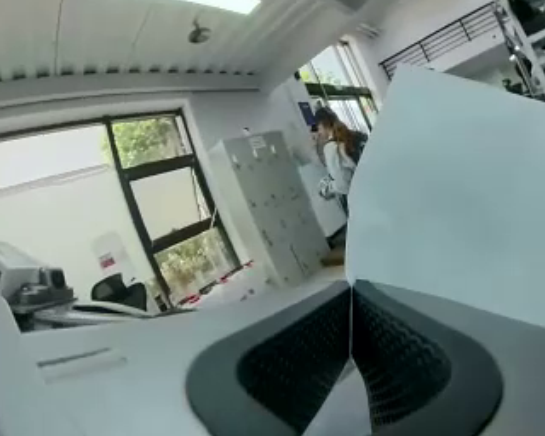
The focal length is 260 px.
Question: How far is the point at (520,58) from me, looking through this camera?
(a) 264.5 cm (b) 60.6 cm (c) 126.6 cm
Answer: (c)

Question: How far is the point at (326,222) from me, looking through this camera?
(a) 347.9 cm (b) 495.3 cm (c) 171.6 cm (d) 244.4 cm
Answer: (a)

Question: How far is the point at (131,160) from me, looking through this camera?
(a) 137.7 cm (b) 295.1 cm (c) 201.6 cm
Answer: (b)

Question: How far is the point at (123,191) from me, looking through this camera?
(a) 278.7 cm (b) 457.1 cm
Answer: (a)

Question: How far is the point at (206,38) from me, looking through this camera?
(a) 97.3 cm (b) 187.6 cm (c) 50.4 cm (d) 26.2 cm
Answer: (b)

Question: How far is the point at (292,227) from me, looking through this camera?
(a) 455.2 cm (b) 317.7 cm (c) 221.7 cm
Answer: (b)

